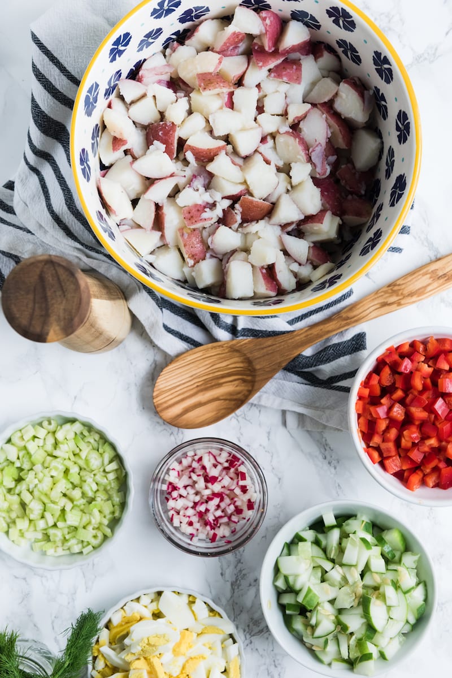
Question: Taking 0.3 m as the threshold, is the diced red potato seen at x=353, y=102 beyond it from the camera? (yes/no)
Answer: Yes.

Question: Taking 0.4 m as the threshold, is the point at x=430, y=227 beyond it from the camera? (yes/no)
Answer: Yes.

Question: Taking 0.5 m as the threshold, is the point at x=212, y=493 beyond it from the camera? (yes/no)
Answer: Yes.

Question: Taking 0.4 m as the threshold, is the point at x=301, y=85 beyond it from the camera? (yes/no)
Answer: Yes.

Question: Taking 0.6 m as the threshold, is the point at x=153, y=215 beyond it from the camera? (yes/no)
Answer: Yes.

